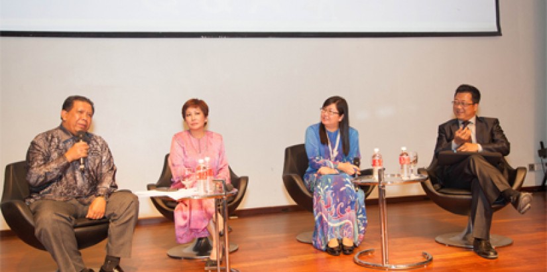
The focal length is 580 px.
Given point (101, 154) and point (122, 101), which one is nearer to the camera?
point (101, 154)

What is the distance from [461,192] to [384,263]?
3.22ft

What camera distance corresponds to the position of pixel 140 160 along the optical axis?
6102 mm

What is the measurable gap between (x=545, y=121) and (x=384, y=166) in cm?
224

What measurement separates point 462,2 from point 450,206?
330 centimetres

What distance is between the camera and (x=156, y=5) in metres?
6.07

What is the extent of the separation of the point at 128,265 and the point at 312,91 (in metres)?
3.01

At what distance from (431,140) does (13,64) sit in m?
4.70

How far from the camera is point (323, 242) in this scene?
464 cm

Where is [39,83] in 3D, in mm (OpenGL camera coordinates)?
(-2345, 528, -5809)

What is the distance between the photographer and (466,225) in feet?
17.9

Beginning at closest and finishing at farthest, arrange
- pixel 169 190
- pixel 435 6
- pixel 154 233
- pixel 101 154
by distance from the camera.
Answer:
pixel 169 190 → pixel 101 154 → pixel 154 233 → pixel 435 6

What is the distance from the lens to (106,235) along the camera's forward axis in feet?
13.0

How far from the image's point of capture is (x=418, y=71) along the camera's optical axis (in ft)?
22.5

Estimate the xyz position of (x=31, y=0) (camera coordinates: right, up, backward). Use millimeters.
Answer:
(-2407, 1348, -5766)

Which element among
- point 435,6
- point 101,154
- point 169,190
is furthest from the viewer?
point 435,6

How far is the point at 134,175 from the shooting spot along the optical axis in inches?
240

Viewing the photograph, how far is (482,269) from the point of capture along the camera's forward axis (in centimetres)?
390

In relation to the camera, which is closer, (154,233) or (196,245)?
(196,245)

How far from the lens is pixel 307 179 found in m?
5.02

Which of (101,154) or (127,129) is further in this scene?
(127,129)

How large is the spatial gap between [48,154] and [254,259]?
169 cm

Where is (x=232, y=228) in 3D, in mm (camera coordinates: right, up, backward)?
(-409, -921, -5773)
